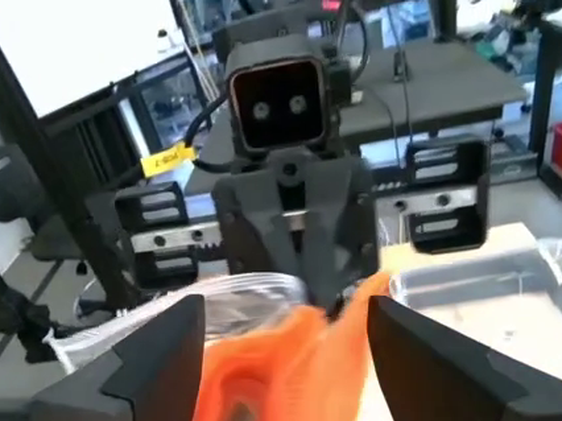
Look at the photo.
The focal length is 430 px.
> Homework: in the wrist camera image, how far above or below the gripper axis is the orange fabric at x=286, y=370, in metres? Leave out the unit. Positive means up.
-0.017
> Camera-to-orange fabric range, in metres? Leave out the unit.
0.114
